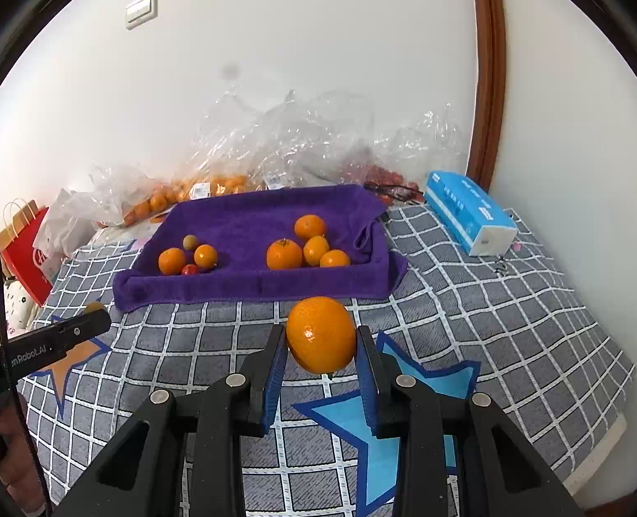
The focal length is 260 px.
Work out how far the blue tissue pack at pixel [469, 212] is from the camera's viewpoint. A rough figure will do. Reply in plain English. That's 30 centimeters.
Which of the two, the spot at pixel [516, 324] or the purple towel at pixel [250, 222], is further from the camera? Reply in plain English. The purple towel at pixel [250, 222] is further away.
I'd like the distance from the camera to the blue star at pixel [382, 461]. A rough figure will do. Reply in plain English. That's 14 centimeters.
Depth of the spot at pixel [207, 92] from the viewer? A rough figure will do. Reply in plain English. It's roughly 43 centimeters from the lens.
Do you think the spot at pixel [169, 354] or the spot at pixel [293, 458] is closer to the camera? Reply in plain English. The spot at pixel [293, 458], I think.
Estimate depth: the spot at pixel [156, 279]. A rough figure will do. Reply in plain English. 26 centimeters or so.
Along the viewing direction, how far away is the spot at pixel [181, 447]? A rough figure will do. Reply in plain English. Its depth is about 5 centimeters.
